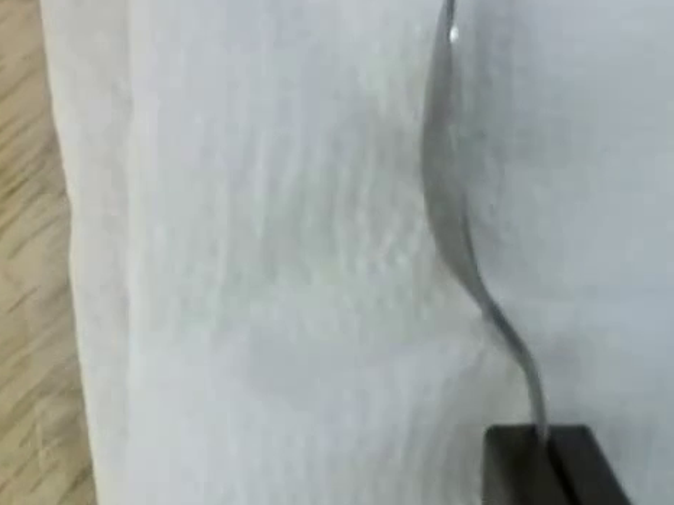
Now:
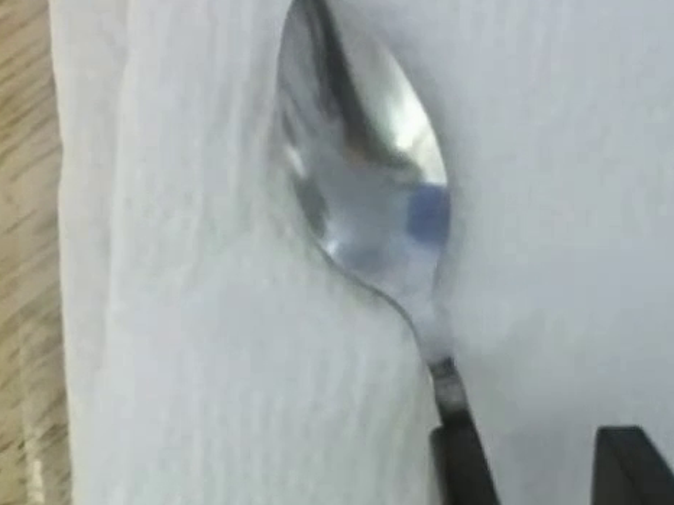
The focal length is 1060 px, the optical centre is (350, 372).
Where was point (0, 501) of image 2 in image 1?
out of view
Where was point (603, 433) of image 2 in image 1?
moved
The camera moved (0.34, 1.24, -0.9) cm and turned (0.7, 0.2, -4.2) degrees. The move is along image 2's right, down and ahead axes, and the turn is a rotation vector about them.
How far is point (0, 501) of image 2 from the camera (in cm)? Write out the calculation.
In image 1: out of view, so can't triangulate
Estimated depth ≈ 18.9 cm
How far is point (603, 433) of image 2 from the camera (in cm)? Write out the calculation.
In image 1: it moved, so can't triangulate
Estimated depth ≈ 16.5 cm
